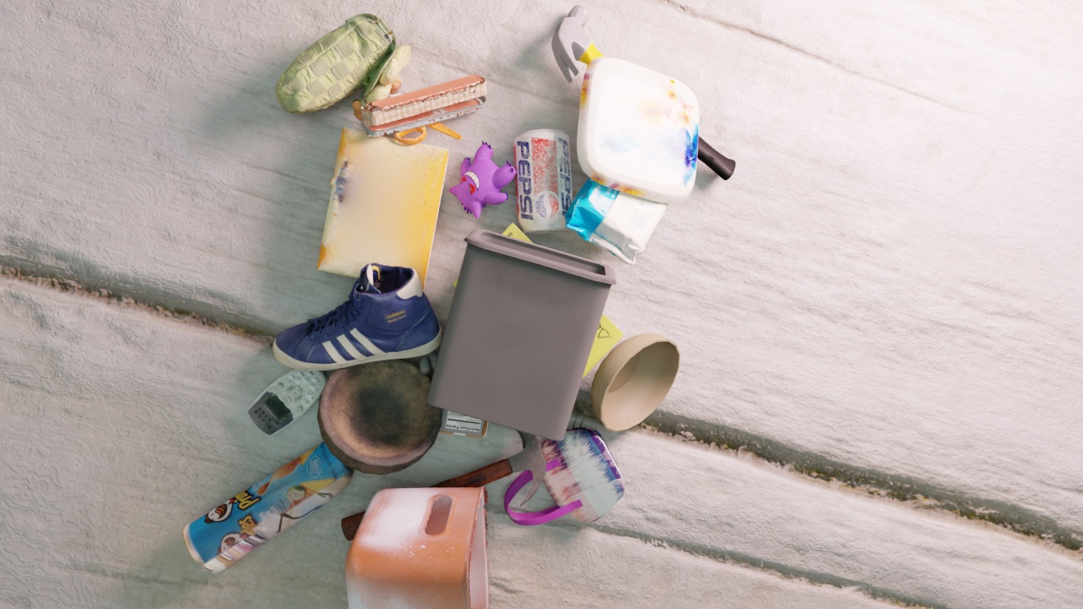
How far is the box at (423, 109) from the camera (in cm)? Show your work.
Edge pixels: (361, 123), (486, 90)
Actual size across the view: about 17.2 cm
Apparent size = sqrt((486 - 361)^2 + (123 - 90)^2) = 129 px
Focal length: about 780 px
Depth = focal length * actual size / apparent size = 780 * 17.2 / 129 = 104.0 cm
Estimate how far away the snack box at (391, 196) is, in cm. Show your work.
Edge pixels: (381, 137), (354, 277)
Actual size across the view: about 19.3 cm
Apparent size = sqrt((381 - 354)^2 + (277 - 137)^2) = 143 px
Depth = focal length * actual size / apparent size = 780 * 19.3 / 143 = 105.3 cm
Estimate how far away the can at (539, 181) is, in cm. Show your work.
Edge pixels: (541, 129), (545, 232)
Actual size across the view: about 14.3 cm
Apparent size = sqrt((545 - 541)^2 + (232 - 129)^2) = 103 px
Depth = focal length * actual size / apparent size = 780 * 14.3 / 103 = 108.3 cm
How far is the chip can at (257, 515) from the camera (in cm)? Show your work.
Edge pixels: (191, 556), (341, 461)
Actual size across the view: about 24.0 cm
Apparent size = sqrt((341 - 191)^2 + (556 - 461)^2) = 178 px
Depth = focal length * actual size / apparent size = 780 * 24.0 / 178 = 105.2 cm
